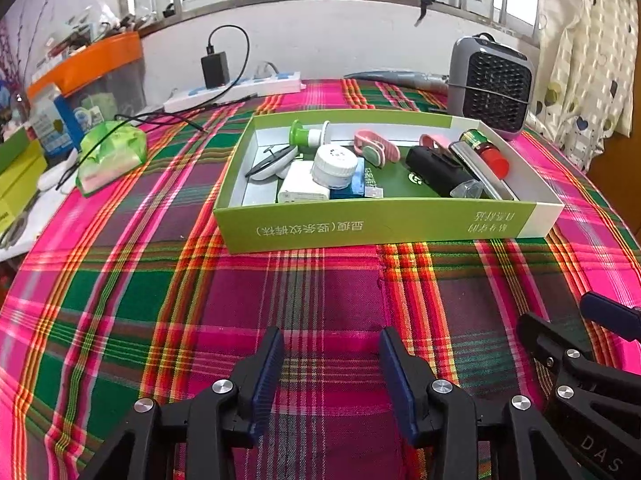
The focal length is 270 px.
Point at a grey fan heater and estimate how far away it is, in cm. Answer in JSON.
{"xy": [491, 78], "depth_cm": 22.5}
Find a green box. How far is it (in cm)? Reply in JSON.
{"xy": [390, 220], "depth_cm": 14.7}
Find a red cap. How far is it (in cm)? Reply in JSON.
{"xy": [491, 156], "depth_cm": 19.3}
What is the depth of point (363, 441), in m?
0.10
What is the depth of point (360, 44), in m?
0.48
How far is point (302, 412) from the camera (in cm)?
10.4
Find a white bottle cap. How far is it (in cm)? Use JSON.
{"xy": [334, 164], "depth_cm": 15.3}
